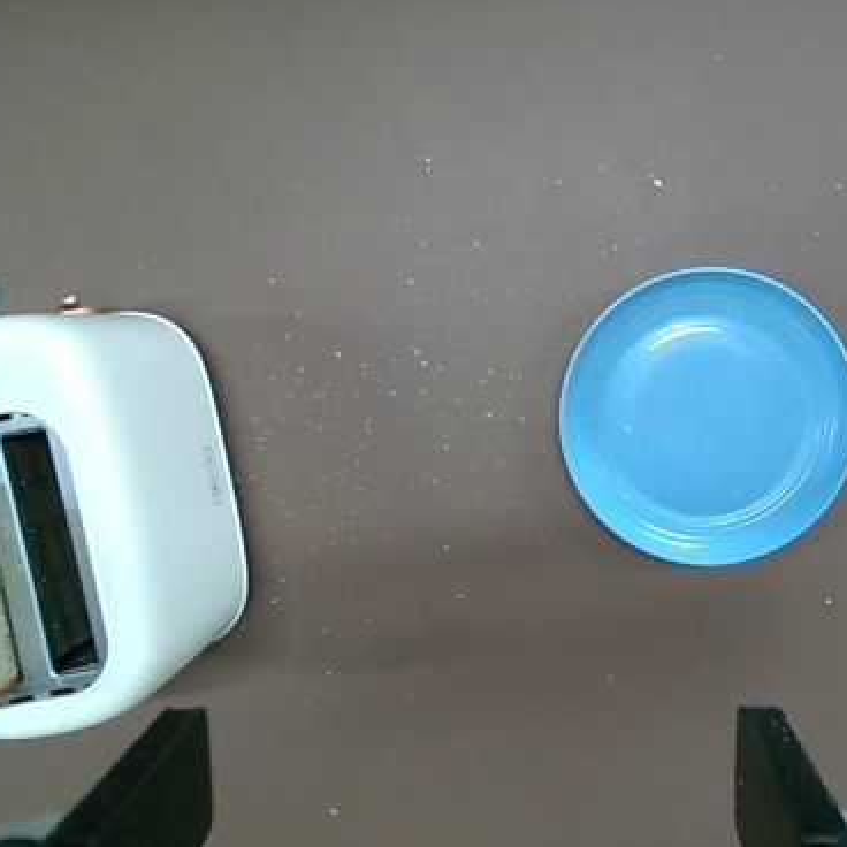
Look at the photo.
Q: Looking at the image, does the toaster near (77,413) sit to the right of the end effector? Answer yes or no.
A: No.
Q: Report the distance the toaster lies ahead of the fingertips along the gripper's heading. Give it in centimeters.
A: The approach-axis offset between the TCP and the toaster is 29.2 cm.
